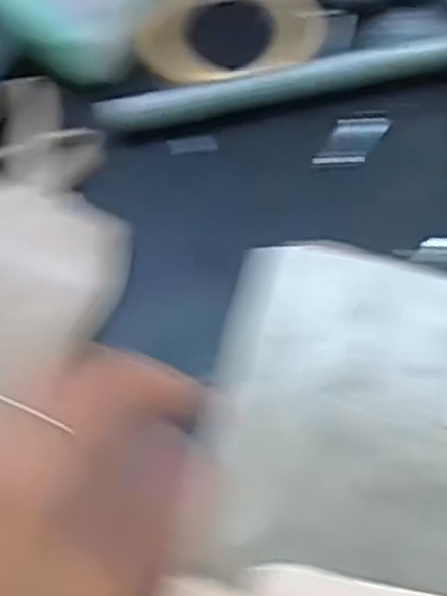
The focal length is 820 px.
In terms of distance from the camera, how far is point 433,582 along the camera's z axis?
0.32 meters

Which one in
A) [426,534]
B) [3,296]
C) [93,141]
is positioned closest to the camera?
[426,534]

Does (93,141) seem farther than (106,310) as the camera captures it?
Yes

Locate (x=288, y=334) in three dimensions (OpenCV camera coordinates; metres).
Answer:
(0.029, 0.016, 0.369)

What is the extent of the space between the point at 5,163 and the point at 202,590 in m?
0.25

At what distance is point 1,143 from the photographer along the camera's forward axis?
17.47 inches

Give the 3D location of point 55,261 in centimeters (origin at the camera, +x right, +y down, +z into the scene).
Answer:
(-8.3, -1.8, 39.6)

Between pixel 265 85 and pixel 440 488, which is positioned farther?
pixel 265 85

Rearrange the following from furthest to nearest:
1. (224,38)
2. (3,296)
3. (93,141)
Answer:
(224,38)
(93,141)
(3,296)

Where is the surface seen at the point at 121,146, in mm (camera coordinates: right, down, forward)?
(-57, -85, 447)

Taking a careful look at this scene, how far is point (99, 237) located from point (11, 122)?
0.10 m

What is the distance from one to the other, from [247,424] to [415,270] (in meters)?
0.11

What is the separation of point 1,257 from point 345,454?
18.8cm

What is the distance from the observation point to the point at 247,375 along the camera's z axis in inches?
14.07

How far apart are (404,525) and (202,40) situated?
30.9 centimetres

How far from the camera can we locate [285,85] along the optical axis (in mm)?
459

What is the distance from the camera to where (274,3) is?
1.666ft

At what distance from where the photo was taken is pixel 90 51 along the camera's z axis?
45.8 centimetres

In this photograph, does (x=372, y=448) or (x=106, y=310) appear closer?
(x=372, y=448)

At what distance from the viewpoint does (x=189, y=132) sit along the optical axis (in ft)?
1.50

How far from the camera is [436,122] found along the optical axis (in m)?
0.46

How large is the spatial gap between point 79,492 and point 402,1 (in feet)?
1.32

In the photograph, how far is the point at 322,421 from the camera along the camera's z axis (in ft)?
1.14
